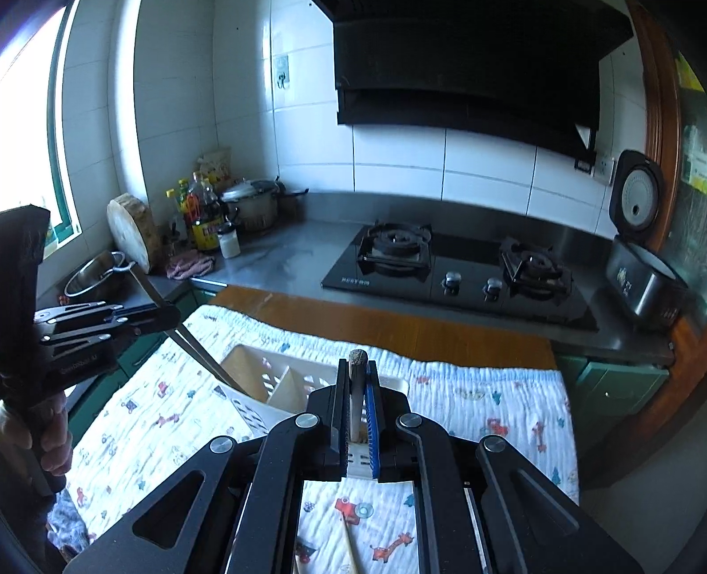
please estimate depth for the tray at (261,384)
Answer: 31.5cm.
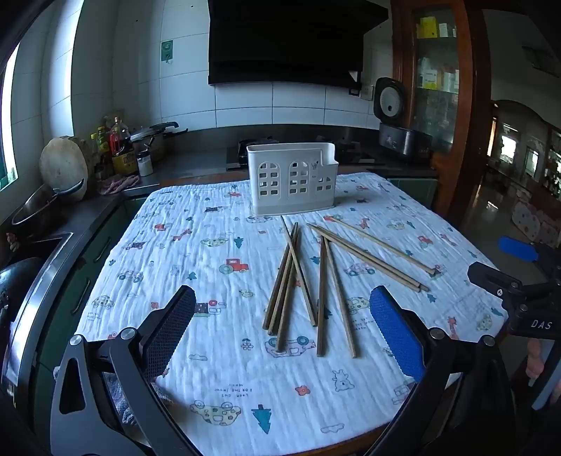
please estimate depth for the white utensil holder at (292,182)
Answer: 44.3cm.
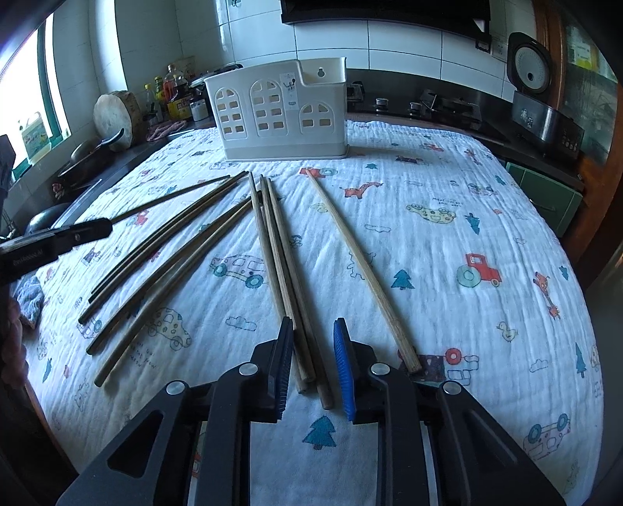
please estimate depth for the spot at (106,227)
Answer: 15.1cm.
